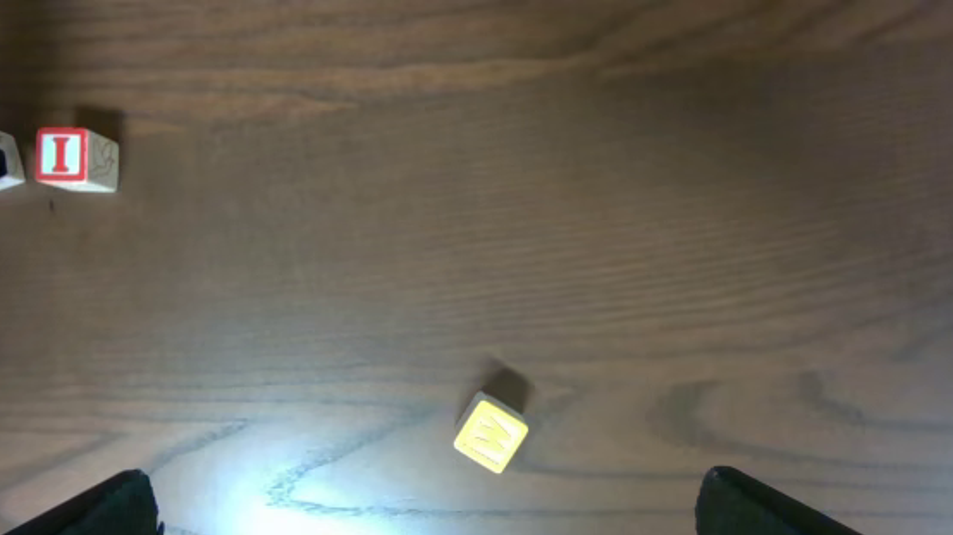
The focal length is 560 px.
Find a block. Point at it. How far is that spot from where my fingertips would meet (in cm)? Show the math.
Where the fingertips would meet: pixel (418, 512), depth ≈ 9.5 cm
Block: pixel (74, 152), depth ≈ 30.7 cm
Forward = object depth − fingertip depth = 30.7 − 9.5 = 21.2 cm
Right of the fingertips ≈ -19.1 cm
Down from the fingertips ≈ -12.1 cm
Total distance = √(forward² + right² + down²) = √(21.2² + (-19.1)² + (-12.1)²) = 31.0 cm
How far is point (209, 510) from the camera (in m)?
0.337
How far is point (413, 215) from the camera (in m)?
0.327
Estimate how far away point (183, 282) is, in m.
0.336
